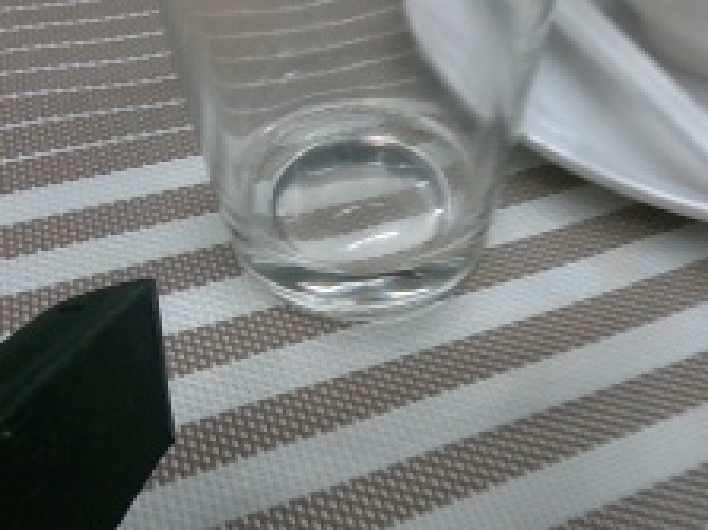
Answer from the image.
Is the point at (227, 134) out past 5 centimeters from the camera?
yes
Camera distance of the striped placemat at (42, 147) in cm?
roughly 19.6 centimeters
Looking at this photo, what's the depth of the point at (423, 487) in cm?
roughly 13.2 centimeters
Next: the point at (109, 423) or the point at (274, 436), which is closer to the camera?
the point at (109, 423)
depth of the point at (449, 376)
(in cm)
roughly 14.8 centimeters
